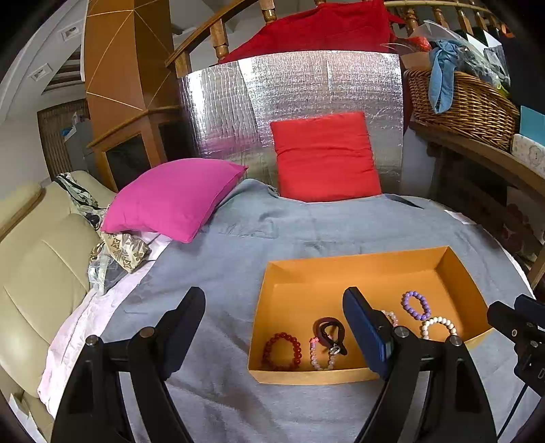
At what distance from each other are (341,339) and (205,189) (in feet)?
1.514

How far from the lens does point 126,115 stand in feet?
2.025

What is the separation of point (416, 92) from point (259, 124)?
67.9 centimetres

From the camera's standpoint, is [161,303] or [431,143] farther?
[431,143]

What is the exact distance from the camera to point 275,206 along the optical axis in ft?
2.056

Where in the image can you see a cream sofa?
(41, 259)

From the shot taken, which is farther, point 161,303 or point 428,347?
point 161,303

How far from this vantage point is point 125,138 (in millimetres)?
675

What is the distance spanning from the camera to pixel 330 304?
33.7 cm

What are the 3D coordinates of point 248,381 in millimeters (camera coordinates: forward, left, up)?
(245, 34, -212)

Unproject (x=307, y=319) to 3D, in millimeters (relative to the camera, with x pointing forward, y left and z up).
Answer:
(321, -58, -140)

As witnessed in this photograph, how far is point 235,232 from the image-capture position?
1.792 feet

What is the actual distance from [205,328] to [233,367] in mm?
94

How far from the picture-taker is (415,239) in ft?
1.402

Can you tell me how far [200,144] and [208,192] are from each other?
522 millimetres

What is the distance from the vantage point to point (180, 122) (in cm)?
83.9

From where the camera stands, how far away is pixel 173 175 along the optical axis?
53.5cm

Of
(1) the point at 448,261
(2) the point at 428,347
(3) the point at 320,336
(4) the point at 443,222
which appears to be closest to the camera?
(2) the point at 428,347
